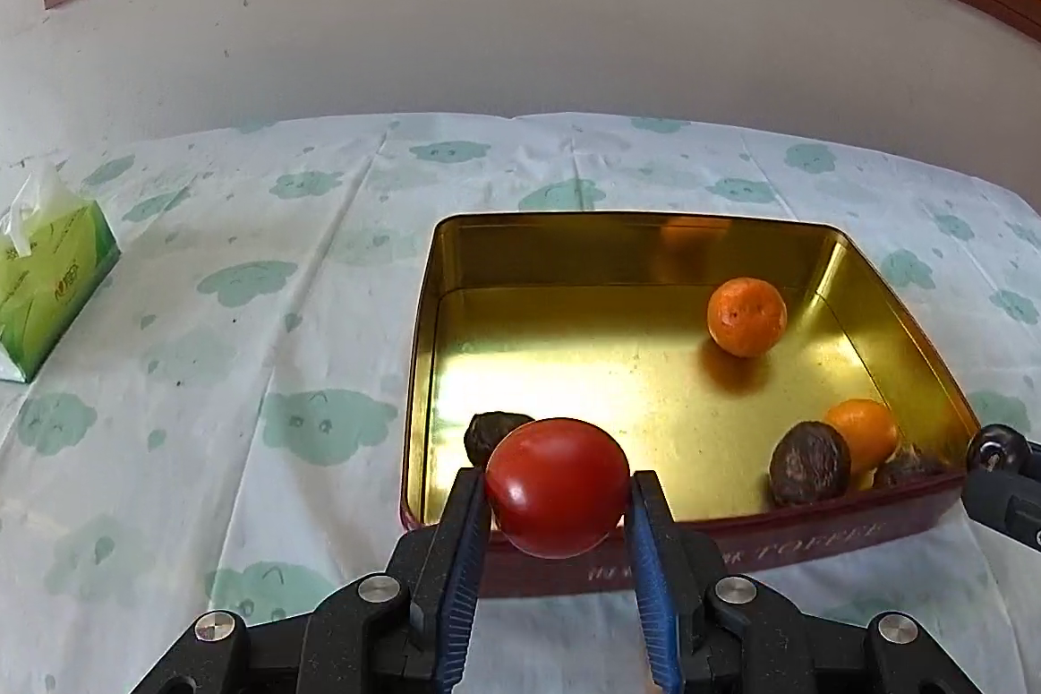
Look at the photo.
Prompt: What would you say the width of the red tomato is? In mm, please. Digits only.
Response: 29

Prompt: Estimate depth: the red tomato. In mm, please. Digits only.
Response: 105

